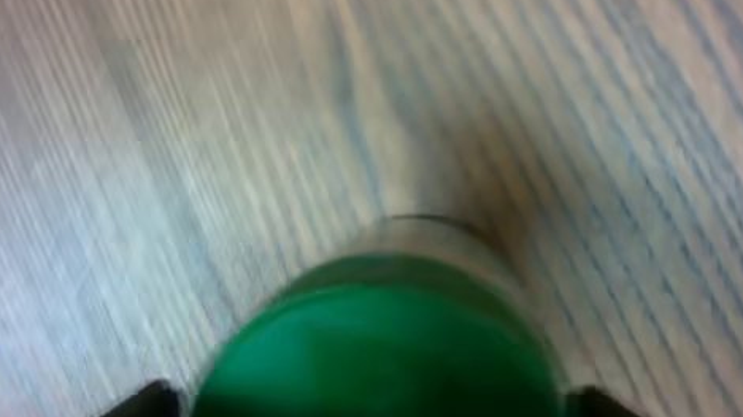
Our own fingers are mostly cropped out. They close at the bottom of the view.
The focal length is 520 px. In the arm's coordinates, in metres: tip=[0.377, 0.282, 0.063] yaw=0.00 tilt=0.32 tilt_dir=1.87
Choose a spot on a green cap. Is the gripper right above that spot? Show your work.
Green cap: at (380, 390)
Where the gripper would land: (386, 410)
Error right in the image ≈ 0.001 m
Error up in the image ≈ 0.013 m
Image right, in the arm's axes = (cos(yaw), sin(yaw)) = (cos(0.00), sin(0.00)) = (1.000, 0.000)
Image up, in the arm's axes = (-sin(yaw), cos(yaw)) = (0.000, 1.000)
Move = error right * image right + error up * image up = 0.001 * (1.000, 0.000) + 0.013 * (0.000, 1.000) = (0.001, 0.013) m
Goal = tip + move = (0.377, 0.282) + (0.001, 0.013) = (0.378, 0.295) m
Length of the move = sqrt(0.001^2 + 0.013^2) = 0.013 m
Lined up (within 0.02 m)? 0.013 < 0.02, so yes
